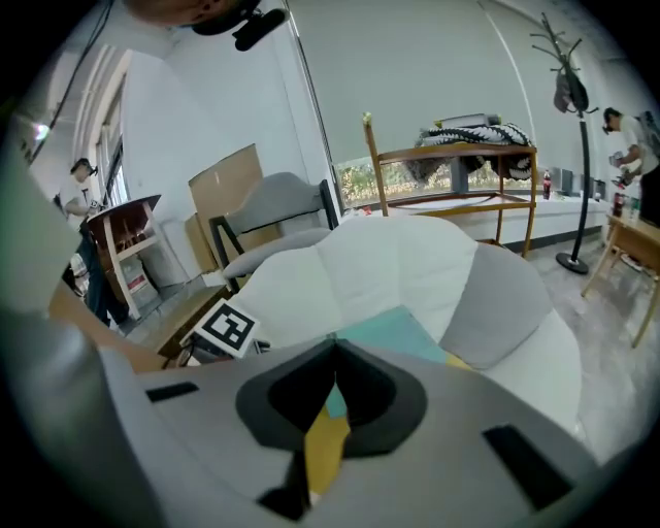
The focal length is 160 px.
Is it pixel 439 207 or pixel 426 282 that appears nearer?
pixel 426 282

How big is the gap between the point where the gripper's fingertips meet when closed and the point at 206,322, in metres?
0.146

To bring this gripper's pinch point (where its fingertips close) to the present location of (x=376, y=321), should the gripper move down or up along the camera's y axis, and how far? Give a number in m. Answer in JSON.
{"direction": "down", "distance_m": 0.087}

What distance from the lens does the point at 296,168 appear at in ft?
2.582

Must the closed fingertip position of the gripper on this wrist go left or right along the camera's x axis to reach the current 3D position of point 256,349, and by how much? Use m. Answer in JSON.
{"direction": "left", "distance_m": 0.093}

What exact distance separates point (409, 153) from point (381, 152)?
1.908 feet

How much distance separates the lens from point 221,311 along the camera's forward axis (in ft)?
0.546

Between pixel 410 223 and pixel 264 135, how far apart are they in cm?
94.4

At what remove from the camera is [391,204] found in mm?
769

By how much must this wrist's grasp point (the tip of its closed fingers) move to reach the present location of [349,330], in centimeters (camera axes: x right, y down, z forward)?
(4.2, 10.5, 24.6)

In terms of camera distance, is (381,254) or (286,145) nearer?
(381,254)

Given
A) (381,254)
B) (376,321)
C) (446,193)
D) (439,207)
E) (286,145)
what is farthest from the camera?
(446,193)

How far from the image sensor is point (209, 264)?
3.529ft

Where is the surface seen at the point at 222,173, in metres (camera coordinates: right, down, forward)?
(-0.719, -0.581, 0.787)

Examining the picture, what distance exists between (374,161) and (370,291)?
1.411ft

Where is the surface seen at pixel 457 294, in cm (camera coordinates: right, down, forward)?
(32.4, 8.0, 34.4)

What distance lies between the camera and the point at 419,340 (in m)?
0.294

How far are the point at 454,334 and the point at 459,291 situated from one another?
0.373 ft

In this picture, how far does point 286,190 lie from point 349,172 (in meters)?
0.501

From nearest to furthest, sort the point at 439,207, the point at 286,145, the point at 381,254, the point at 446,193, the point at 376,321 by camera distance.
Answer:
1. the point at 376,321
2. the point at 381,254
3. the point at 439,207
4. the point at 286,145
5. the point at 446,193

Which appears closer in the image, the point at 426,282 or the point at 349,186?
the point at 426,282

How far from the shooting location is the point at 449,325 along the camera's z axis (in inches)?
13.44

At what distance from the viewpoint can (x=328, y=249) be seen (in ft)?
1.452

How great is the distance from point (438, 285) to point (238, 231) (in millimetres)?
833

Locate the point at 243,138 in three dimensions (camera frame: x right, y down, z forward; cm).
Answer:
(-55.9, -77.6, 72.5)

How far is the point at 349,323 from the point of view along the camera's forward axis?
15.77 inches

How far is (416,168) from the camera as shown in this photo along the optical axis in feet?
2.210
